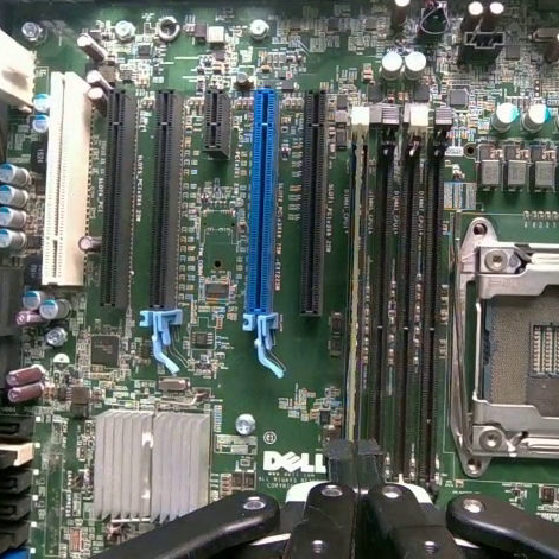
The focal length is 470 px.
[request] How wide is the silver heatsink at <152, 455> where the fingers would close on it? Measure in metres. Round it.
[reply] 0.05m or so.
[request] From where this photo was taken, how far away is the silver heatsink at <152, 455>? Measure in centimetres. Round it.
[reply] Around 19cm.
